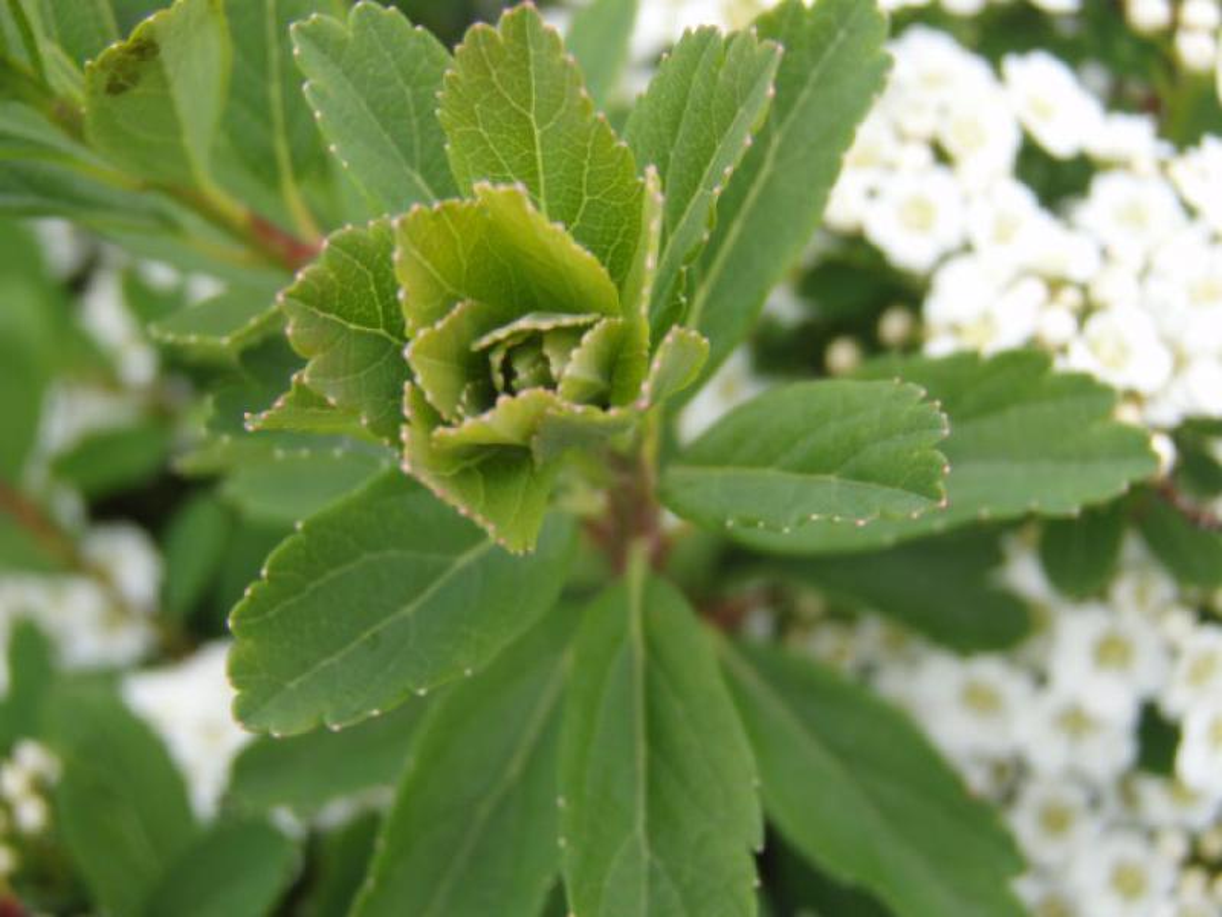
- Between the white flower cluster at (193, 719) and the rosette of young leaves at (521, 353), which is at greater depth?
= white flower cluster
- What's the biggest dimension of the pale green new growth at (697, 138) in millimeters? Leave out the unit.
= 20
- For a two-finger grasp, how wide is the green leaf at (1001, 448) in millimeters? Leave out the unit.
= 13
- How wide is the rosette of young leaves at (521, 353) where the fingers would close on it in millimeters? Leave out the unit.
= 19
